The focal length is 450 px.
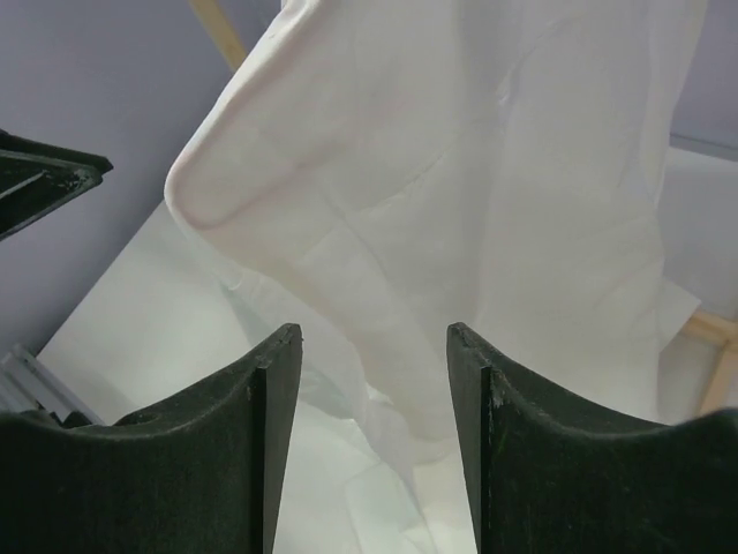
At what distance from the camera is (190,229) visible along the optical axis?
175mm

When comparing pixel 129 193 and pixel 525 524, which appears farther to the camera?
pixel 129 193

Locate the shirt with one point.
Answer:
(461, 173)

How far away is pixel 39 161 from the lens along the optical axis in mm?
314

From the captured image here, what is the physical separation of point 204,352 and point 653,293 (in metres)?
0.581

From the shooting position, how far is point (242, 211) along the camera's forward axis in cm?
20.2

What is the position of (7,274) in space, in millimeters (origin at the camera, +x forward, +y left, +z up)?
(694, 574, 14)

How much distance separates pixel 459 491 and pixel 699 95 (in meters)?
0.551

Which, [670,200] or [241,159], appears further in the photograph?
[670,200]

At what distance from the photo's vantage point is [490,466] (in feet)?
0.309

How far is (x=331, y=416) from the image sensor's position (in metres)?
0.559

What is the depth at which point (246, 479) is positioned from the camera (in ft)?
0.291

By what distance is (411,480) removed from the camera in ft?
1.574

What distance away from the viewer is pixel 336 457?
0.535 m

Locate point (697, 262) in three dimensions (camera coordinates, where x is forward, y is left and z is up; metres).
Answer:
(0.523, -0.374, 0.024)

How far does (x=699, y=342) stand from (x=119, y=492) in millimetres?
577

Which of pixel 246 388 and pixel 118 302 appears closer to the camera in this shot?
pixel 246 388

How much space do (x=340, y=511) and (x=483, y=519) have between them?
46.2cm
